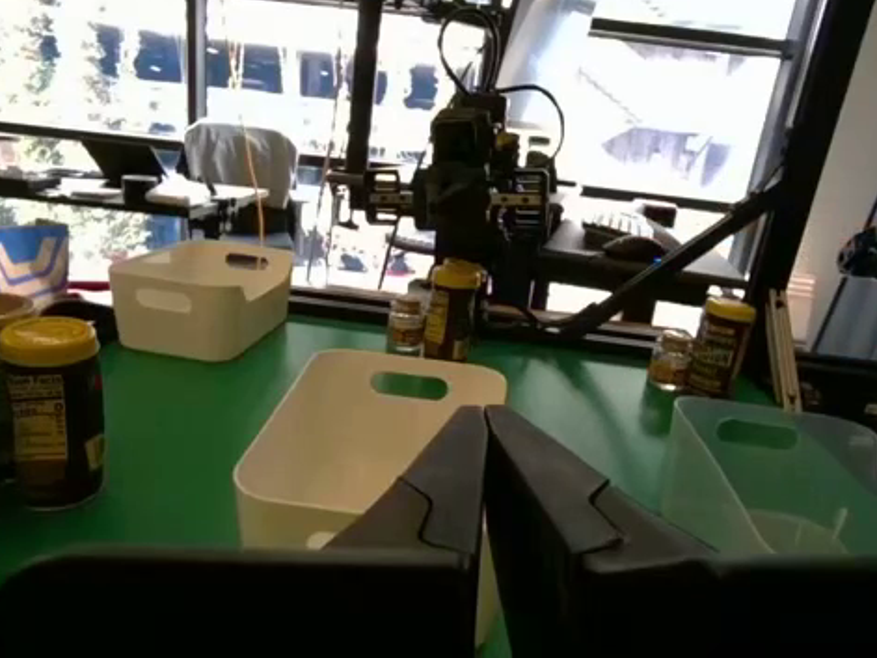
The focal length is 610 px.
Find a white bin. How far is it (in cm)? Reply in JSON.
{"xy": [202, 293], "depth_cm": 56.7}
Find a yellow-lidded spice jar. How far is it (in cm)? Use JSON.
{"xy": [47, 349], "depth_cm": 33.2}
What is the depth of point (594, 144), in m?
3.34
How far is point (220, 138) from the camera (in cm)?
302.7
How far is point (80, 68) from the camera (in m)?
3.10
